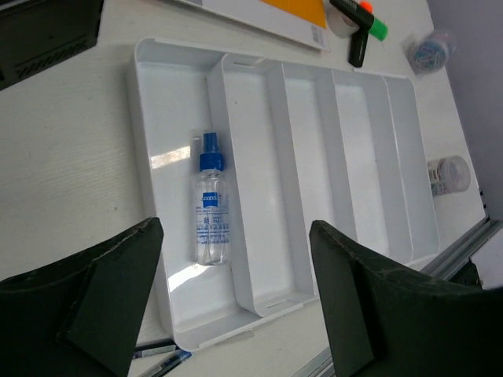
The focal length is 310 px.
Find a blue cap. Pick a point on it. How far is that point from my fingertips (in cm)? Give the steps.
Where the fingertips would meet: pixel (234, 226), depth: about 14.9 cm
Blue cap: pixel (210, 159), depth: about 29.6 cm
Forward = object depth - fingertip depth = 29.6 - 14.9 = 14.7 cm
Right of the fingertips: about -2.8 cm
Down from the fingertips: about -4.8 cm
Straight-line distance = sqrt(forward^2 + right^2 + down^2) = sqrt(14.7^2 + (-2.8)^2 + (-4.8)^2) = 15.7 cm
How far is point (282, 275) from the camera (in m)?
0.35
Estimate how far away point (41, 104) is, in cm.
25.2
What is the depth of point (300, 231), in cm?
34.4
